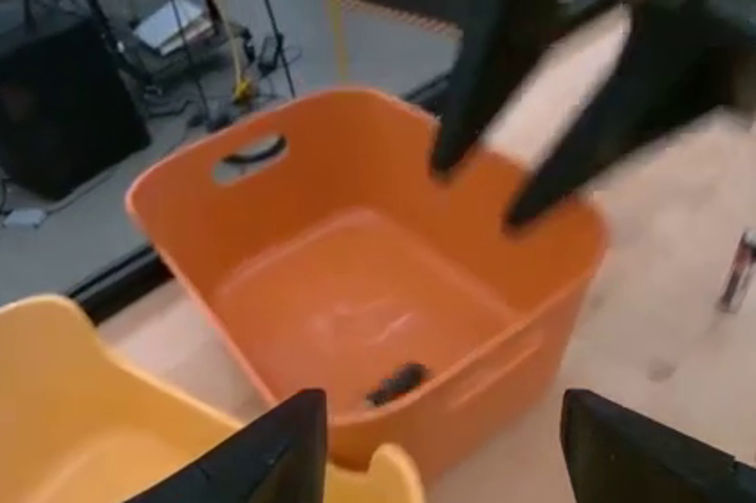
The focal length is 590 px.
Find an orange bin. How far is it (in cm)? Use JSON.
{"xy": [358, 274], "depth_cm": 33.1}
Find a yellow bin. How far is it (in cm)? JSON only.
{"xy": [69, 429], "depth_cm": 25.9}
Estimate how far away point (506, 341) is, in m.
0.194
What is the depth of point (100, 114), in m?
2.111
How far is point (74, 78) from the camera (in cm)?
199.8
